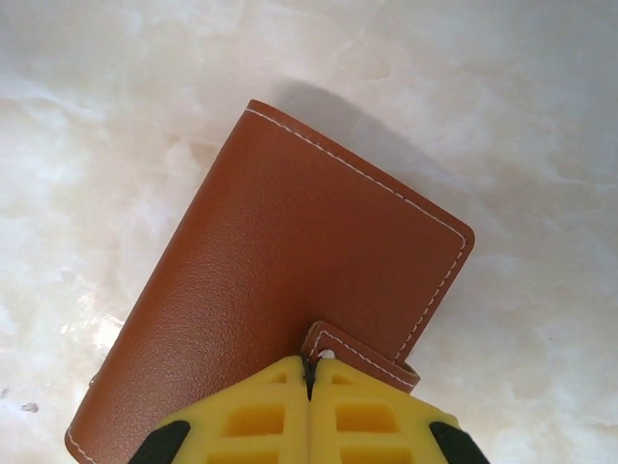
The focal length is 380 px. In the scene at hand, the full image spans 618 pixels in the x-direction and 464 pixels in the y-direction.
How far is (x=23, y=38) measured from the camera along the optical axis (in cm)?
11.5

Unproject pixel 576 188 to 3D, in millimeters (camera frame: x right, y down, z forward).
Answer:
(84, -15, 118)

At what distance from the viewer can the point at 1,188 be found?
119 millimetres

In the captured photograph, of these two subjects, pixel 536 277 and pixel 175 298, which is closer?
pixel 175 298

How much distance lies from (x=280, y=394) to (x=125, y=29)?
114 mm

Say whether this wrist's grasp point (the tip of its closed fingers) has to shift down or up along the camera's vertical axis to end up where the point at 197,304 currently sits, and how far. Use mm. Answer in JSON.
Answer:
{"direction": "up", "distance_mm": 18}

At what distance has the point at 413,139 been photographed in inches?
4.60

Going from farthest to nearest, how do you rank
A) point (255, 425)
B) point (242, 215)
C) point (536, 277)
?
point (536, 277), point (242, 215), point (255, 425)

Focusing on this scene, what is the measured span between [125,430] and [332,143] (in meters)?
0.094

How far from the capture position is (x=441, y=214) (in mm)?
103

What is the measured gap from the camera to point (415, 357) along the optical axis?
0.402 ft

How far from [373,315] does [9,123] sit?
0.411ft

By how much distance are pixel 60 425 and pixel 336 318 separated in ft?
0.335

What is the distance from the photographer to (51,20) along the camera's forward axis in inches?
4.51

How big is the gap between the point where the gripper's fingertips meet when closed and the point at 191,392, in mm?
33

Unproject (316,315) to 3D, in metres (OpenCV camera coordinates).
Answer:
(0.002, 0.021, 0.100)

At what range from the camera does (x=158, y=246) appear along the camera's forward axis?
0.120 meters

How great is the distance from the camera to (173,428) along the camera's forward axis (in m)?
0.062

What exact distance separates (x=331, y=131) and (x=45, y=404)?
0.129 metres

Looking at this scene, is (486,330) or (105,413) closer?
(105,413)

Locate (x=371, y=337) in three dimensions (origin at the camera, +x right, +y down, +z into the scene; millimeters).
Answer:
(17, 27, 102)

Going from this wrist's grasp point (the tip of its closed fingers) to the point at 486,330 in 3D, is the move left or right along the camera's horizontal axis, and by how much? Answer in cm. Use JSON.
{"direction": "right", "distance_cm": 5.6}

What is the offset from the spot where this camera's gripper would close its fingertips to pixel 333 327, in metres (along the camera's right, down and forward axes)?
(0.006, -0.012, 0.006)

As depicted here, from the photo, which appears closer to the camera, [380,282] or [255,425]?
[255,425]

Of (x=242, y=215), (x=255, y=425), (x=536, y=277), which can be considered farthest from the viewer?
(x=536, y=277)

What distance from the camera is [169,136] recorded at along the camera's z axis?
0.117 m

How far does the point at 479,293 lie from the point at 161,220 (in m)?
0.103
